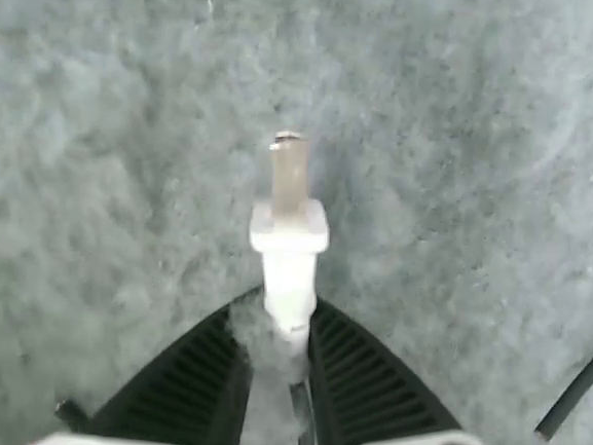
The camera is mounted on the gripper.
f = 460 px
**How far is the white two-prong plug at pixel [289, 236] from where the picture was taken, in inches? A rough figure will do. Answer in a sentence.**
The estimated depth of the white two-prong plug at pixel [289, 236] from the camera is 4 inches.

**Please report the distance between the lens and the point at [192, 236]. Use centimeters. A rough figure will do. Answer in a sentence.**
From the lens, the point at [192, 236] is about 13 centimeters away.

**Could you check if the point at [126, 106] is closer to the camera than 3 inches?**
No

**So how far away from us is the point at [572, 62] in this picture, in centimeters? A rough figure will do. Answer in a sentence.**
The distance from the camera to the point at [572, 62] is 13 centimeters.

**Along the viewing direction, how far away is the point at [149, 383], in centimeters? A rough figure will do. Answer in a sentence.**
From the viewpoint of this photo, the point at [149, 383] is 9 centimeters away.

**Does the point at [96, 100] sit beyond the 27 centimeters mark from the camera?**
No

